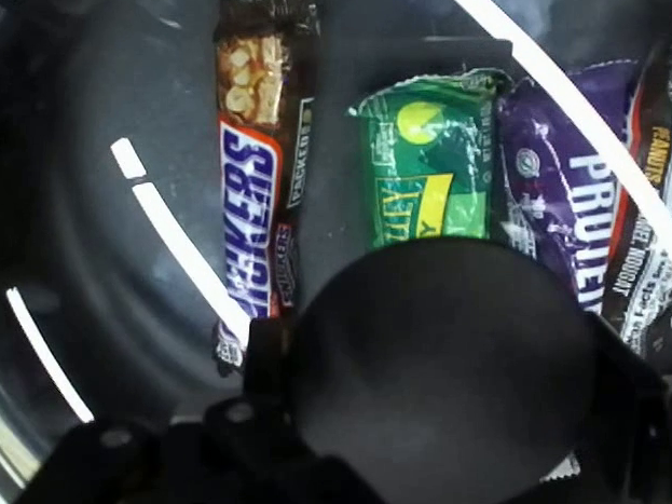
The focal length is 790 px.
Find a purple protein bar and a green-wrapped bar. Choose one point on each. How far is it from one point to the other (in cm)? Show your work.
Purple protein bar: at (559, 201), depth ≈ 24.5 cm
Green-wrapped bar: at (428, 158), depth ≈ 24.7 cm
Gap across the image ≈ 4.2 cm
Depth gap = 24.7 - 24.5 = 0.2 cm
Straight-line distance = sqrt(gap across the image^2 + depth gap^2) = sqrt(4.2^2 + 0.2^2) = 4.2 cm
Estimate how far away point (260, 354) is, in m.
0.144
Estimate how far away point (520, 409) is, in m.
0.140
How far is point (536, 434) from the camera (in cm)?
14.0
